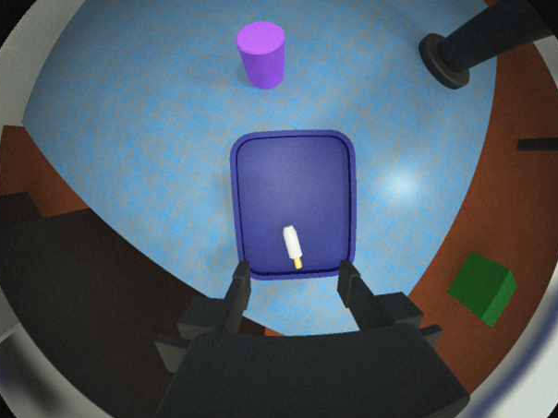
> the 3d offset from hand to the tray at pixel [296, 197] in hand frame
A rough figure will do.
Right 1cm, up 5cm and forward 8cm
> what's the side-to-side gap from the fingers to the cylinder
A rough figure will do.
Left 2cm
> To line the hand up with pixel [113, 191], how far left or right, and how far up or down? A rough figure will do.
Left 23cm and up 6cm
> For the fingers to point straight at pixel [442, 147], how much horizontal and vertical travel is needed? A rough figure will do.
Right 20cm and up 12cm
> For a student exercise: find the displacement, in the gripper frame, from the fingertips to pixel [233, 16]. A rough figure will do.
Left 7cm, up 29cm and forward 8cm
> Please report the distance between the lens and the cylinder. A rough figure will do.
About 12cm
